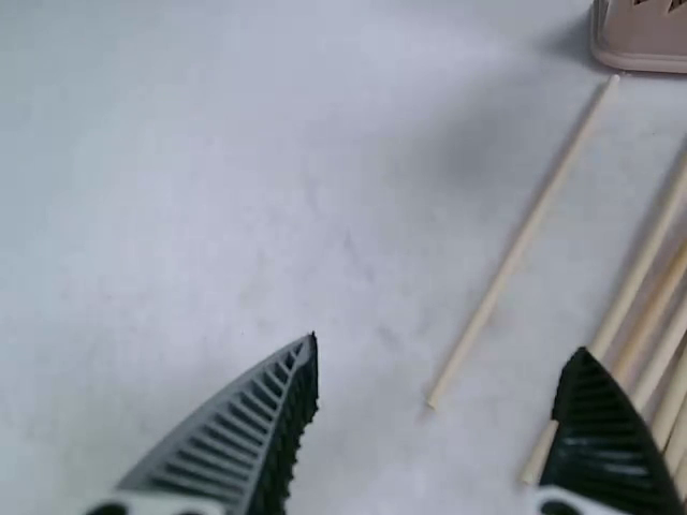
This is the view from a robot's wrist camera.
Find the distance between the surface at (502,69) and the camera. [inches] 10.8 inches.
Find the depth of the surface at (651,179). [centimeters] 22.0 centimeters.
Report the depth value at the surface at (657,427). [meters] 0.170 meters.
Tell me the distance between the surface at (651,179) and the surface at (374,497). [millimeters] 182 millimeters.
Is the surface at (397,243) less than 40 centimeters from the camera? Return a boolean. True
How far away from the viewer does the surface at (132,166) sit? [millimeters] 300 millimeters.
